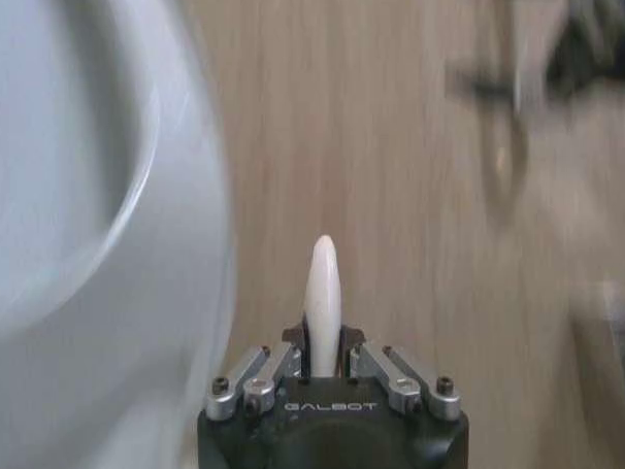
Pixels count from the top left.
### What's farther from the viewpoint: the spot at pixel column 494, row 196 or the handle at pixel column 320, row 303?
The spot at pixel column 494, row 196

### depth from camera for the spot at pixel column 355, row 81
55.6 cm

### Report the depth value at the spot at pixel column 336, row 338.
18.1 cm

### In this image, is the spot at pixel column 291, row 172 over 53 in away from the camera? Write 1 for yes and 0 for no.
0

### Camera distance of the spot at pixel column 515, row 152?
46.8 cm

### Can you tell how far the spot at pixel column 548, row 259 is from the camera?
43.4 cm

